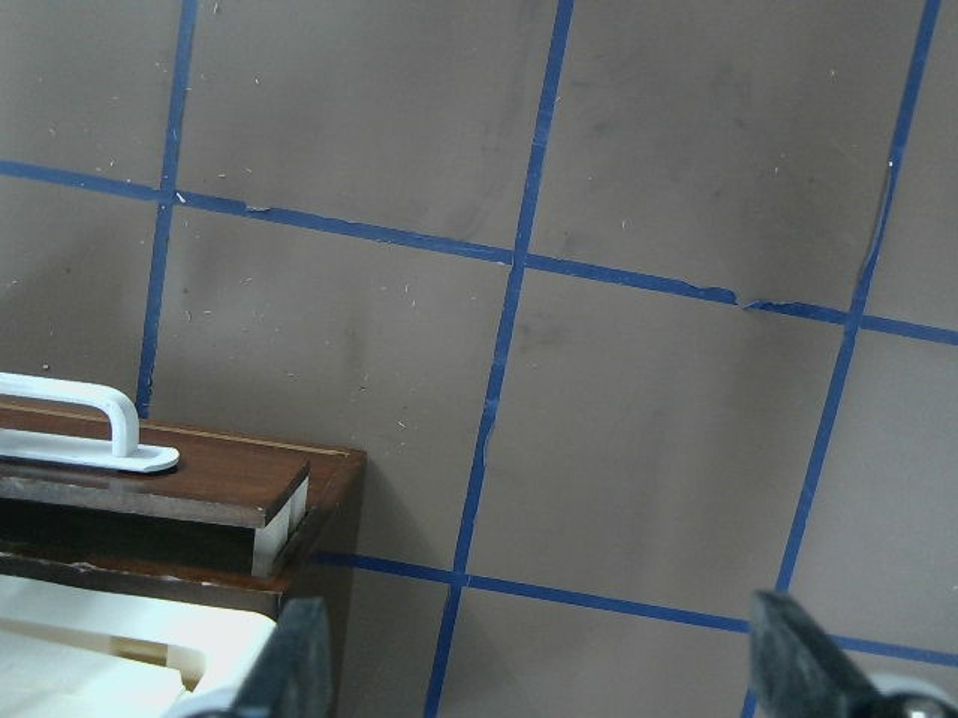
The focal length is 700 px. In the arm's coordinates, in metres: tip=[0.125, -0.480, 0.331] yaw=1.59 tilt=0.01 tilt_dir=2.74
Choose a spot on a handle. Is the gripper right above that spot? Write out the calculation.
Handle: at (101, 397)
Spot straight below the gripper: (500, 400)
Offset right in the image ≈ -0.207 m
Offset up in the image ≈ 0.026 m
Image right, in the arm's axes = (cos(yaw), sin(yaw)) = (cos(1.59), sin(1.59)) = (-0.019, 1.000)
Image up, in the arm's axes = (-sin(yaw), cos(yaw)) = (-1.000, -0.019)
Move = offset right × image right + offset up × image up = -0.207 × (-0.019, 1.000) + 0.026 × (-1.000, -0.019) = (-0.022, -0.207) m
Goal = tip + move = (0.125, -0.480) + (-0.022, -0.207) = (0.103, -0.687) m
Length of the move = √((-0.022)² + (-0.207)²) = 0.208 m
Lined up (within 0.02 m)? 0.208 ≥ 0.02, so no
